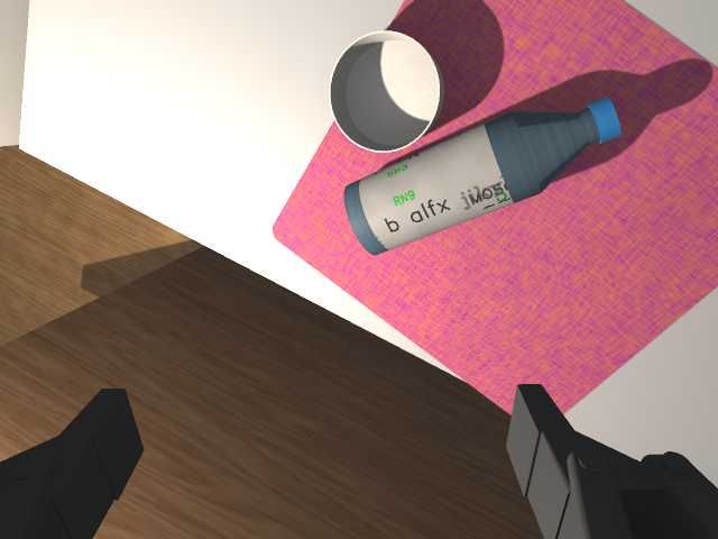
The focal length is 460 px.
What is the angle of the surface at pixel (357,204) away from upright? 60 deg
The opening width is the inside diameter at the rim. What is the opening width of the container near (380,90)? 0.088 m
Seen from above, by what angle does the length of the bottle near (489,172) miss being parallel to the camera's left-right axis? 26 deg
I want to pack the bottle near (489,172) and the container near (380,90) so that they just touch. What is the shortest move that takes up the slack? 0.008 m
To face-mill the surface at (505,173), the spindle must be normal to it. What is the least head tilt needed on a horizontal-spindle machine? 82 deg
